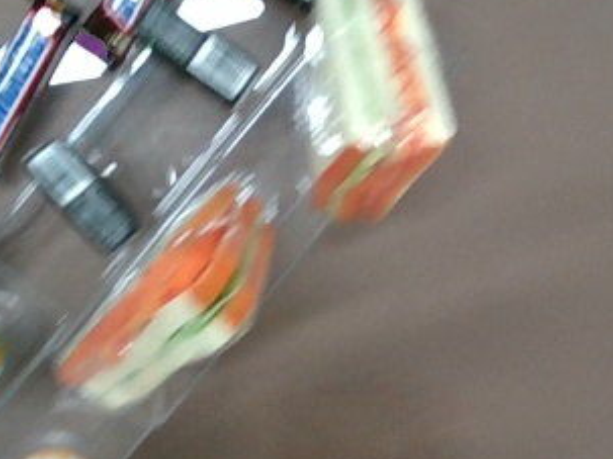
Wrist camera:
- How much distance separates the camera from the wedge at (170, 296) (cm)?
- Close to 36.8 cm.
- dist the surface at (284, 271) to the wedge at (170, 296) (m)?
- I get 0.249 m.
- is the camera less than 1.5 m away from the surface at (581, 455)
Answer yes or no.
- yes
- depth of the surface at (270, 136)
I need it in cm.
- Somewhere near 60.2 cm.
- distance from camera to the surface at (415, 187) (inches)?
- Approximately 24.4 in.
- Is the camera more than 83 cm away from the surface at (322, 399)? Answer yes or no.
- no
